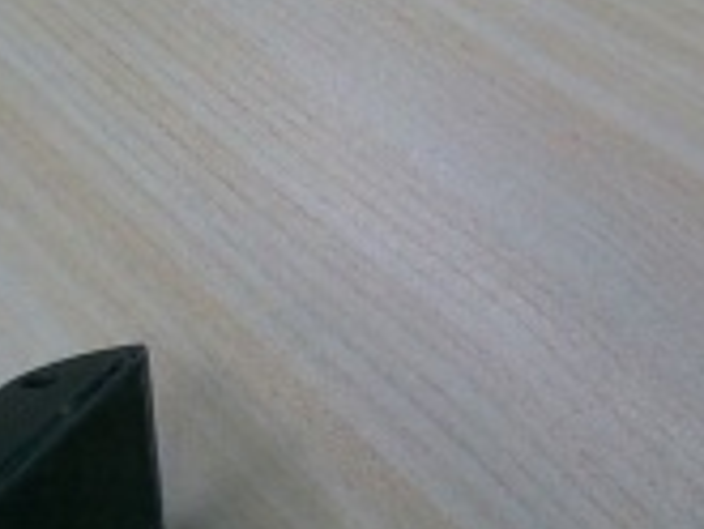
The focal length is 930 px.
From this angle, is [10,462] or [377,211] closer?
[10,462]

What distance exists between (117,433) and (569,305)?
56 millimetres

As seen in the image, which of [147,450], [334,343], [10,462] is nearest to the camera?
[10,462]

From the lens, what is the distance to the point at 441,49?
13.2 cm

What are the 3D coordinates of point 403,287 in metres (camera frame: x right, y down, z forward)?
(0.007, 0.003, 0.113)

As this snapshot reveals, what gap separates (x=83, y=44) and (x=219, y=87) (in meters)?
0.022

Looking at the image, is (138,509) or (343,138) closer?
(138,509)

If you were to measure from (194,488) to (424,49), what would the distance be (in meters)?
0.067

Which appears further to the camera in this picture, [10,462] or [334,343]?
[334,343]

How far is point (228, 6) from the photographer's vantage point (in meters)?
0.141

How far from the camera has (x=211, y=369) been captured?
0.111 metres

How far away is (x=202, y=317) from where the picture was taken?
11.5 centimetres

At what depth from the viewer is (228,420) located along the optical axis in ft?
0.354

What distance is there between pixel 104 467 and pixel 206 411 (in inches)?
1.40

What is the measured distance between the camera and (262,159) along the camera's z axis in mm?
126

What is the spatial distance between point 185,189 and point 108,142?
0.014 m

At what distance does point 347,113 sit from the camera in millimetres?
128

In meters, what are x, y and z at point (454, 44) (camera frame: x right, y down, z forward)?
(0.015, -0.031, 0.132)

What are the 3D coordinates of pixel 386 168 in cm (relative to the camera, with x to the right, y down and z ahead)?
(0.5, -1.2, 12.3)

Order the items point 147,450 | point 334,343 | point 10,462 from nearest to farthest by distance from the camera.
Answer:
point 10,462, point 147,450, point 334,343

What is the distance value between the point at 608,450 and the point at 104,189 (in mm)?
72

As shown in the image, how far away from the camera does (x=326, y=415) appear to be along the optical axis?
10.6 cm

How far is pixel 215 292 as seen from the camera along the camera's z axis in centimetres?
11.6
